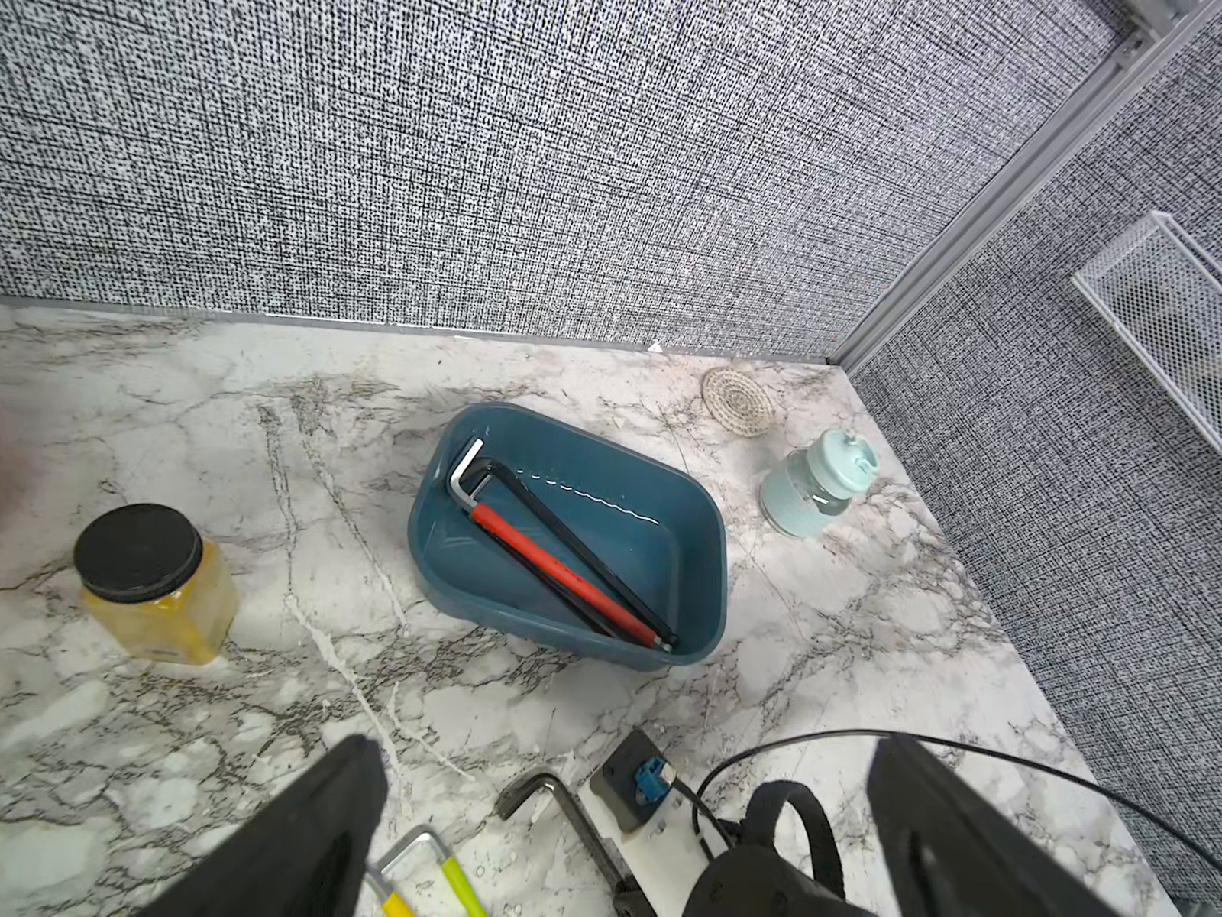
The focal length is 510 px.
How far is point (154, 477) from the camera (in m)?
0.34
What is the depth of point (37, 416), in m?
0.33
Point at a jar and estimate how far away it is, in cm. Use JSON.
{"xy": [160, 594], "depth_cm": 23.4}
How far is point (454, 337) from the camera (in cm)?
51.3
